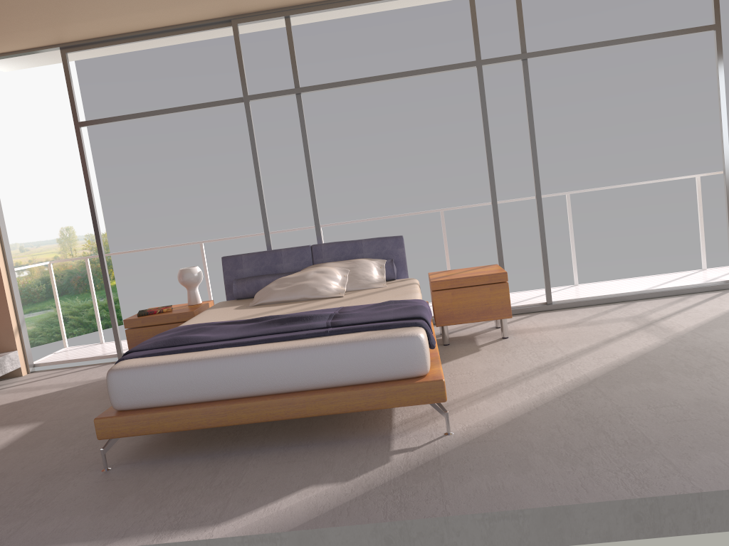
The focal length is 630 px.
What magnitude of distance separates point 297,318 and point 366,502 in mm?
1454

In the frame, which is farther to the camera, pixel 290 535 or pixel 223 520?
pixel 223 520

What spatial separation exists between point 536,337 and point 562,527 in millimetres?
2750

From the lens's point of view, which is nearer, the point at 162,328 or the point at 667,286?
the point at 162,328

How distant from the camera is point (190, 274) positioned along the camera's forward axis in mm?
5641

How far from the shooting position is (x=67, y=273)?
23166 millimetres

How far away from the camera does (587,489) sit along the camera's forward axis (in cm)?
262

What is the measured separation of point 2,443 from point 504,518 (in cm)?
352

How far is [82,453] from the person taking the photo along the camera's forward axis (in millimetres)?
3884

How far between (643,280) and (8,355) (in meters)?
6.46

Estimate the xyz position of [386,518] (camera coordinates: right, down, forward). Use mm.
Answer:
(90, 1018, 2612)

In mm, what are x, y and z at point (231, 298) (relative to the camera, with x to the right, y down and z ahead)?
(-1222, 231, 5782)

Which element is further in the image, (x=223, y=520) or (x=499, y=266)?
(x=499, y=266)

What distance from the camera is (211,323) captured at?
172 inches

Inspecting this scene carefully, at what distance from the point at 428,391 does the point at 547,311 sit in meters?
3.05

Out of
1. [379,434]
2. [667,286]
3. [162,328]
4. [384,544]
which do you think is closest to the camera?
[384,544]

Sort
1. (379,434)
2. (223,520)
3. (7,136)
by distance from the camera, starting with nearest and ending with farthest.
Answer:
(223,520) < (379,434) < (7,136)

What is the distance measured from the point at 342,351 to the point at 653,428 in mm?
1613

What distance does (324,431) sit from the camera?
146 inches

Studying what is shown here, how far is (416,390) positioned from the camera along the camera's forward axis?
3380 millimetres

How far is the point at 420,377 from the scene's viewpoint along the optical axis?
3451 mm

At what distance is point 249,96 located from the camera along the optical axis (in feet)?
19.7

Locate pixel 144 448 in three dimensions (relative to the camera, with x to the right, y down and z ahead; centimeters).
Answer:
(-133, 107, 384)
